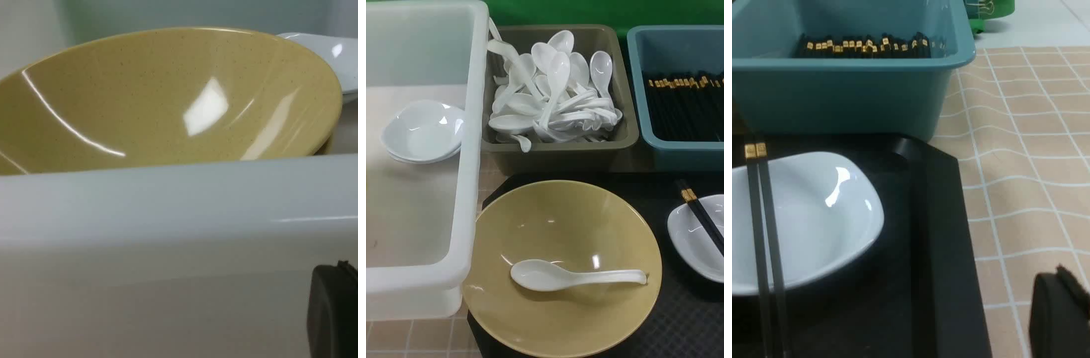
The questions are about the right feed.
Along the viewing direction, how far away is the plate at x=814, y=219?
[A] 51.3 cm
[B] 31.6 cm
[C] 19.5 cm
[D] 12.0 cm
[B] 31.6 cm
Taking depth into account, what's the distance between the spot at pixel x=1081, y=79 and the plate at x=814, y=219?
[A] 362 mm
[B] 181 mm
[A] 362 mm
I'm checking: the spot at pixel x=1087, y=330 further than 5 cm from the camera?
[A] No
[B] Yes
[B] Yes
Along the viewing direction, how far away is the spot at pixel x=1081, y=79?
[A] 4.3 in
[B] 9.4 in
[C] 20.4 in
[C] 20.4 in
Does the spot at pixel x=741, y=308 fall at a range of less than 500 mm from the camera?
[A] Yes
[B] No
[A] Yes
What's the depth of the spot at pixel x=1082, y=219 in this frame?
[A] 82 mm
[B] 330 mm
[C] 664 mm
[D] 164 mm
[B] 330 mm
